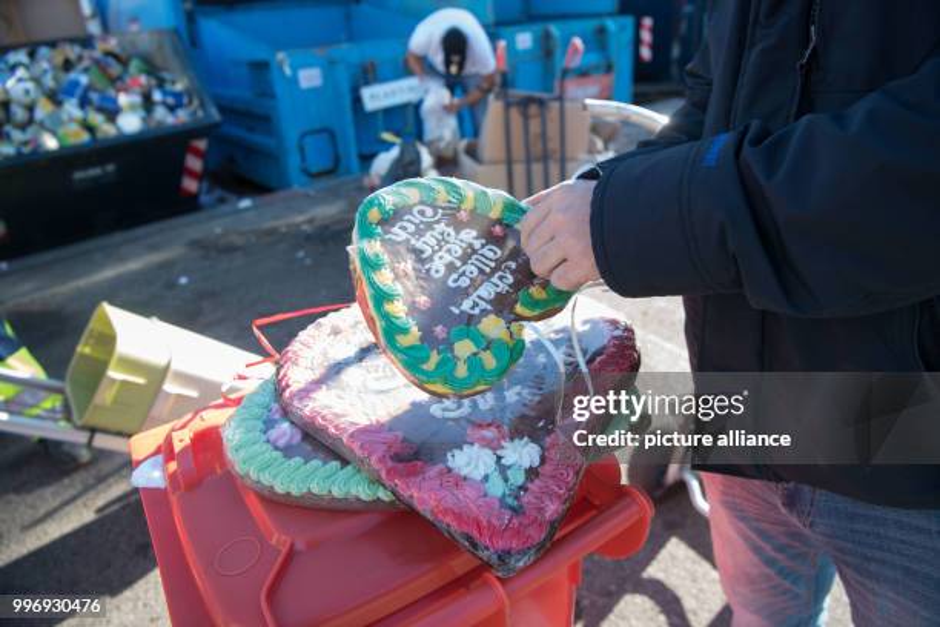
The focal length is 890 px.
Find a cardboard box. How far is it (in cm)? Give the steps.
Location: (519, 180)
Edge pixels: (458, 171), (593, 162)
Apparent size = √((593 - 458)² + (171 - 162)²) = 135 px
Real size ≈ 72.7 cm
Distance = focal length × real size / apparent size = 890 × 72.7 / 135 = 479.3 cm
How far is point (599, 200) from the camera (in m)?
1.49
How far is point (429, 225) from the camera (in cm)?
164.3
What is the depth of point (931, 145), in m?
1.35
